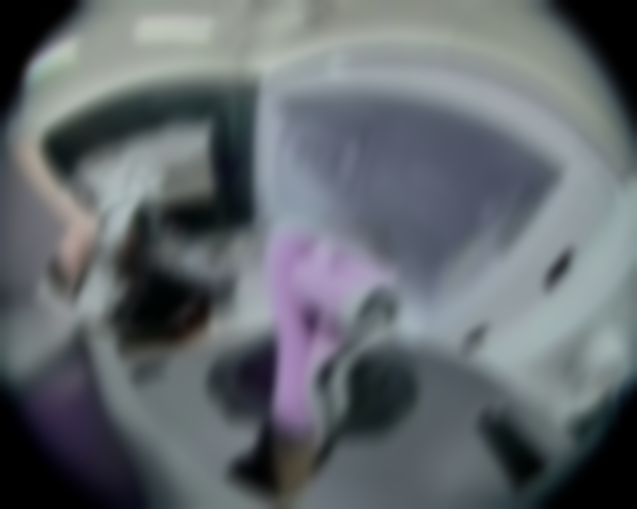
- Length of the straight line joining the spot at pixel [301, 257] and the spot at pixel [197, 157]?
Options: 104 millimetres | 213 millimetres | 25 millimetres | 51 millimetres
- 213 millimetres
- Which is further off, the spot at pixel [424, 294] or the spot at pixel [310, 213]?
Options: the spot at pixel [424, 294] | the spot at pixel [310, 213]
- the spot at pixel [310, 213]
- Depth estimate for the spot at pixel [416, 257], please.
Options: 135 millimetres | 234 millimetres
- 234 millimetres
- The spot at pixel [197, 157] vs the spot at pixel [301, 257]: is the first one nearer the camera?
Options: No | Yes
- No
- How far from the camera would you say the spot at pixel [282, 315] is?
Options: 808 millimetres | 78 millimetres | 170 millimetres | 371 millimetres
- 78 millimetres
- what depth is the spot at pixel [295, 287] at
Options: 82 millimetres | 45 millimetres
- 82 millimetres
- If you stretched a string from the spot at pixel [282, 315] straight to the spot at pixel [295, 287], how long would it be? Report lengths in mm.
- 17 millimetres.
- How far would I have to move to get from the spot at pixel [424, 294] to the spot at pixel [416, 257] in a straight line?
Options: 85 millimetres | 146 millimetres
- 85 millimetres
